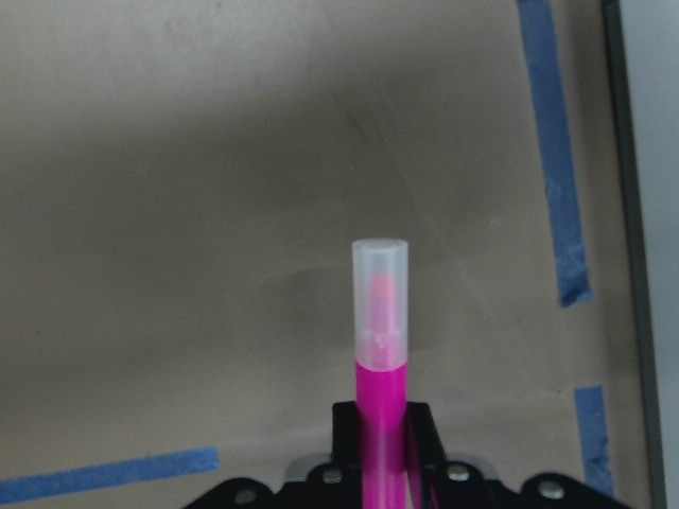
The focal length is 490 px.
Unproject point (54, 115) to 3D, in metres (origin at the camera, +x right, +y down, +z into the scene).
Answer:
(-0.098, -0.048, 0.168)

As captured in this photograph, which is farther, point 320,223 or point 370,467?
point 320,223

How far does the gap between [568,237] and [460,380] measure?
0.206ft

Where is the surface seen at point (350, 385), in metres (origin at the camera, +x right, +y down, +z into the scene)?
(0.003, 0.048, 0.181)

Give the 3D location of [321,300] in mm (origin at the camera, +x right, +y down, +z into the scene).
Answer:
(-7, 16, 176)

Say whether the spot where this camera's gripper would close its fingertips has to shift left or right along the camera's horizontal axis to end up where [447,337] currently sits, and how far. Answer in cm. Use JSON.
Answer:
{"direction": "right", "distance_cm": 2.5}

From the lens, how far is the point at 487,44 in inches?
6.25

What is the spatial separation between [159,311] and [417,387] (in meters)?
0.098

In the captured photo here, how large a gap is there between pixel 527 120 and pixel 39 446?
8.54 inches

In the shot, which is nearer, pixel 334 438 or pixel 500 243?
pixel 334 438

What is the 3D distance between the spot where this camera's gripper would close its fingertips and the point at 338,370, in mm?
29

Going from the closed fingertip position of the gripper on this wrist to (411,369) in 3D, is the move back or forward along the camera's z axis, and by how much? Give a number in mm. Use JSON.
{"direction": "forward", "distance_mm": 19}

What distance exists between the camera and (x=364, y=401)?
0.148 m

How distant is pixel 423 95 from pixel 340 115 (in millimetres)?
28

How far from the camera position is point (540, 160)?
0.164 m

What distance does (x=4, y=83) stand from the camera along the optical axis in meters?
0.167

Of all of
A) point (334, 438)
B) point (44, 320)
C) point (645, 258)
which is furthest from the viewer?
point (44, 320)

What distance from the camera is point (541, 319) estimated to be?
174 mm

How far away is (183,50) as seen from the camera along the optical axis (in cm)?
16.3

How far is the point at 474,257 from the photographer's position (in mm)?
171

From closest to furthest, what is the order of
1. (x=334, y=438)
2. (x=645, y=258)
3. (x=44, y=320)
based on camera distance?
(x=334, y=438), (x=645, y=258), (x=44, y=320)

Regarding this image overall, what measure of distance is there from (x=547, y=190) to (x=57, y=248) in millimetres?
173

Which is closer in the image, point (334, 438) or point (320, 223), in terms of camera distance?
point (334, 438)

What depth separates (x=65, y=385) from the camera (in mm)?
186

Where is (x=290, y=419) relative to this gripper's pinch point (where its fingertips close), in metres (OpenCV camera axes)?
(-0.032, 0.004, 0.024)

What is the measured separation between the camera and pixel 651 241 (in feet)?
0.516
